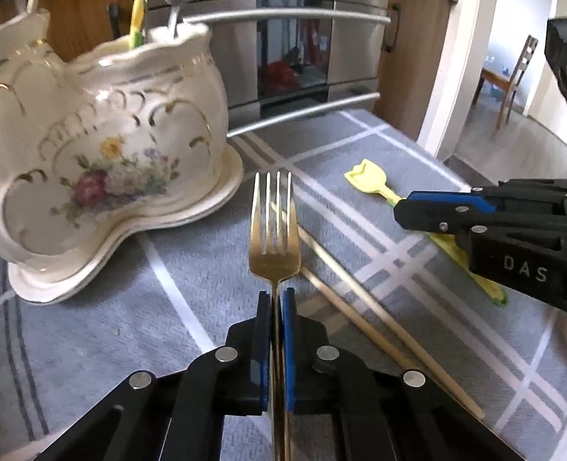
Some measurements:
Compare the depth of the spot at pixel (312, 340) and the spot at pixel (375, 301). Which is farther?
The spot at pixel (375, 301) is farther.
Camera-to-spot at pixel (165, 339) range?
129 millimetres.
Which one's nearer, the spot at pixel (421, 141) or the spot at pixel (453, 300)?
The closer one is the spot at pixel (453, 300).
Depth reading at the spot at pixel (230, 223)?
Roughly 184 millimetres from the viewpoint.
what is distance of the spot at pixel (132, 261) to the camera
Approximately 159 millimetres.
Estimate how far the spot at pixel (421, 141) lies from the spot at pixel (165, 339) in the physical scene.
1266 millimetres or so.
